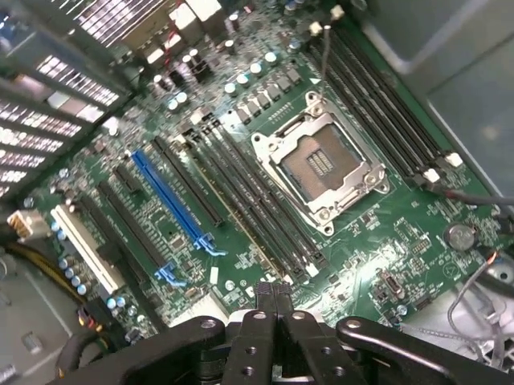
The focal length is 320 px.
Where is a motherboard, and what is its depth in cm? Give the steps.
Pixel: (275, 156)
Edges: (118, 319), (408, 92)
Span in pixels = √((408 - 118)² + (319 - 92)²) = 368 px
Actual span ≈ 31.2 cm
Distance = focal length · actual span / span in pixels = 320 · 31.2 / 368 = 27.1 cm
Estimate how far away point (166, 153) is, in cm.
26.2
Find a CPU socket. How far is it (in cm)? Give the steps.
Pixel: (316, 156)
Edges: (289, 122), (353, 204)
Span in pixels = √((353 - 289)² + (204 - 122)²) = 104 px
Actual span ≈ 8.4 cm
Distance = focal length · actual span / span in pixels = 320 · 8.4 / 104 = 25.8 cm
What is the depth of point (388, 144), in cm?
25.3
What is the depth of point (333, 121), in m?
0.255
